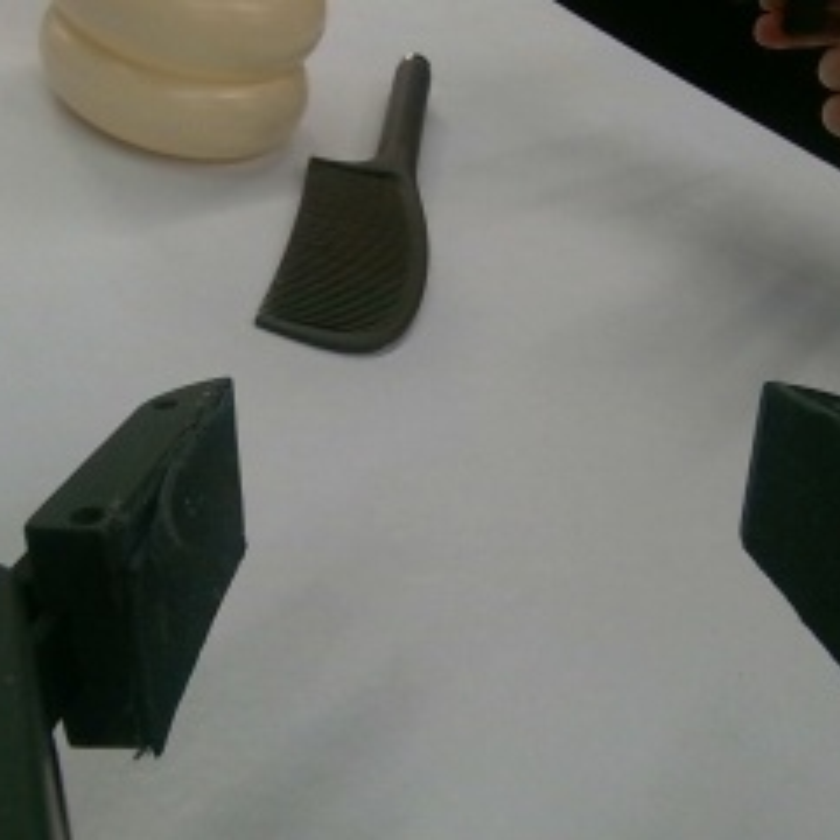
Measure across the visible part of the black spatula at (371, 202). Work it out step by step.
Real size ≈ 4.9 cm
Edges: (307, 180), (426, 221)
Size in pixels = √((426 − 307)² + (221 − 180)²) = 126 px
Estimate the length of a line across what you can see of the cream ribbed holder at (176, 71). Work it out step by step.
Real size ≈ 9.6 cm
Edges: (47, 80), (306, 80)
Size in pixels = 306 − 47 = 259 px
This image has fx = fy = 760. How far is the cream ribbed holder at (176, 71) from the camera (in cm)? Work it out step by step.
Distance = focal length × real size / size in pixels = 760 × 9.6 / 259 = 28.2 cm
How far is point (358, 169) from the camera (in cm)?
31.1
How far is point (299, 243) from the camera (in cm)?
27.1
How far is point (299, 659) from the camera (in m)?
0.171
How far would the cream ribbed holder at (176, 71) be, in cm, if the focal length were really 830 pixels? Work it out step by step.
Distance = focal length × real size / size in pixels = 830 × 9.6 / 259 = 30.8 cm
